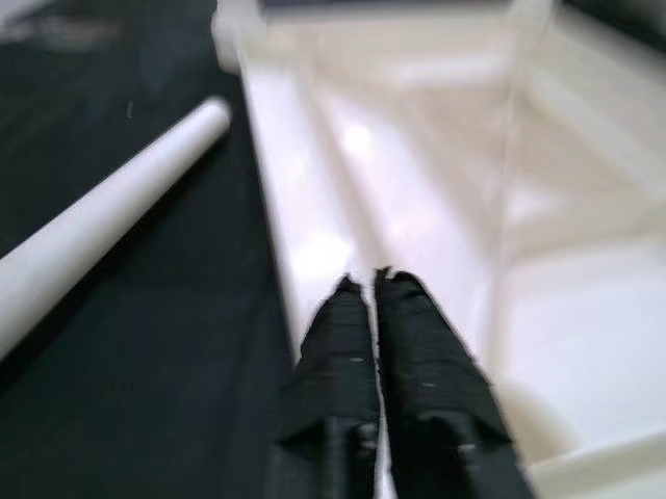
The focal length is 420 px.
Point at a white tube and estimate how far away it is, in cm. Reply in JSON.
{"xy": [45, 267], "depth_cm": 20.2}
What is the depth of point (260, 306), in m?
0.218
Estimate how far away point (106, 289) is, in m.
0.221
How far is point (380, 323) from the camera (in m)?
0.080
